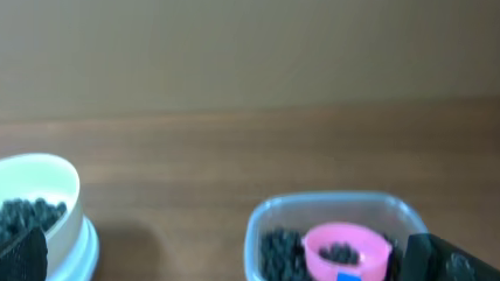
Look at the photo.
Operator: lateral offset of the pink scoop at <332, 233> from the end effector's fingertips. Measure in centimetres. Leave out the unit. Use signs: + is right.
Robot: 9.9
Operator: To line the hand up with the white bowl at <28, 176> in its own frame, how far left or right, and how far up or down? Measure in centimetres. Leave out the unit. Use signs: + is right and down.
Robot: -24.0, 18.1
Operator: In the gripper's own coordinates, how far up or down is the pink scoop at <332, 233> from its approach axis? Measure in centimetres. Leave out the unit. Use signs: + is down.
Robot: 19.4
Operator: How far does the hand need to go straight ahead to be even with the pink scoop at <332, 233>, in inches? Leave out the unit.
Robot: 8.6
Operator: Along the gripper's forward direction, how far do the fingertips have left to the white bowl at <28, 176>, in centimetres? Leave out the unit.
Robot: 29.8
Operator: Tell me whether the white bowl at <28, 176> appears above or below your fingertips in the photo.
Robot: above
